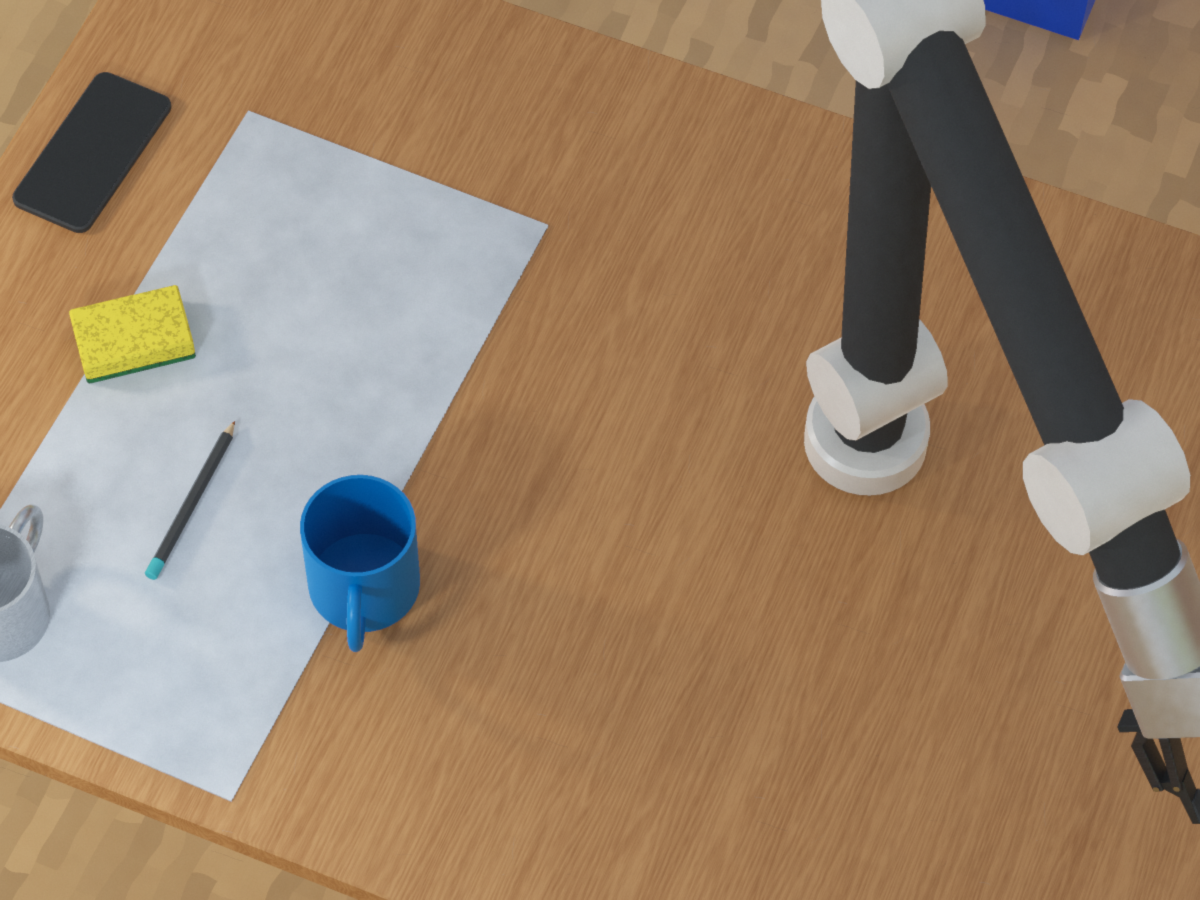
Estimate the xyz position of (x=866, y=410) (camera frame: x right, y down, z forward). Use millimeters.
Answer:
(197, -29, 2371)

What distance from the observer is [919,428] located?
8.096 feet

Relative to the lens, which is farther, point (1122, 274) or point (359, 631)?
point (1122, 274)

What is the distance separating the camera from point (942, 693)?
239.4cm

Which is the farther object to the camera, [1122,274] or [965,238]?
[1122,274]

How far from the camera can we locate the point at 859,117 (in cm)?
214.2

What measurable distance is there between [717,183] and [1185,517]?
47.1cm

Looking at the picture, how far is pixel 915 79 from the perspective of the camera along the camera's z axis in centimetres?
204.6

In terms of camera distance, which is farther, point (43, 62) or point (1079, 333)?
point (43, 62)

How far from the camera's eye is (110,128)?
2.632 m

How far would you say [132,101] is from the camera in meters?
2.646

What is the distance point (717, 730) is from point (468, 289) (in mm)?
431

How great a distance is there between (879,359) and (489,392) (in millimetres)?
340

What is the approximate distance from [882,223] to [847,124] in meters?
0.455

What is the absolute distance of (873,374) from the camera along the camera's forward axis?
2362 millimetres

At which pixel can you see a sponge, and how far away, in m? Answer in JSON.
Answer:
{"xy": [132, 334], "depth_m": 2.510}

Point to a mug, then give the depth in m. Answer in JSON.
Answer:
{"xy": [21, 586], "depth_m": 2.422}

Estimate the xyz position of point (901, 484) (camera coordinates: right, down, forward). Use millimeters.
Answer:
(233, 27, 2474)

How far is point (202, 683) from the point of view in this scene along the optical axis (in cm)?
238.8
